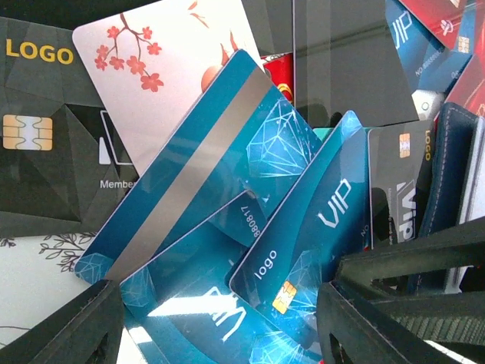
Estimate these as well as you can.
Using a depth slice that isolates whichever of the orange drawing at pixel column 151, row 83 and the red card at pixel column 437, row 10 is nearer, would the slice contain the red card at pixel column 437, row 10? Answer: no
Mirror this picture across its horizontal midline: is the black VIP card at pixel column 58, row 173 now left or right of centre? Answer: left
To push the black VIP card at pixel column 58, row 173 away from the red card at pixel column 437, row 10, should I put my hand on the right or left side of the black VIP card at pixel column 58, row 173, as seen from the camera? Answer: right
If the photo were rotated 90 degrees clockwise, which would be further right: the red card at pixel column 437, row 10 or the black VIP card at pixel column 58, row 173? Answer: the red card
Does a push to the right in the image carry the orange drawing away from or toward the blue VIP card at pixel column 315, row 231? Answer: toward
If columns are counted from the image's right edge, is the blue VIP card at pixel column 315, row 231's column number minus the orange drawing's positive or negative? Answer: negative
